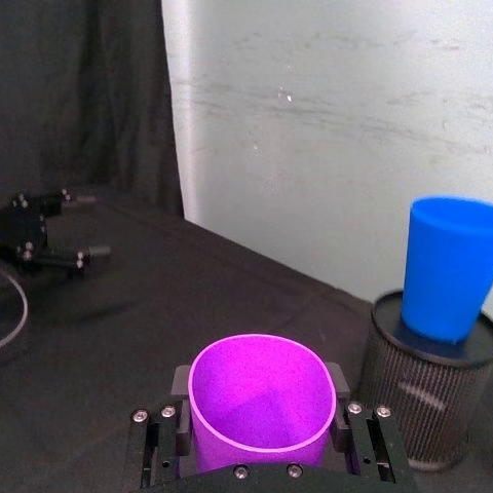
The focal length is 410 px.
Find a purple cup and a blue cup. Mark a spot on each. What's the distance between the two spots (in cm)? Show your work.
Purple cup: pixel (262, 392), depth ≈ 16.9 cm
Blue cup: pixel (460, 241), depth ≈ 22.6 cm
Gap in the image plane ≈ 13.3 cm
Depth gap = 22.6 - 16.9 = 5.7 cm
Total distance = sqrt(gap in the image plane^2 + depth gap^2) = sqrt(13.3^2 + 5.7^2) = 14.5 cm
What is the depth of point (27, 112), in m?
0.785
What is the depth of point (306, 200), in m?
0.872
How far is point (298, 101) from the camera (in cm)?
81.1
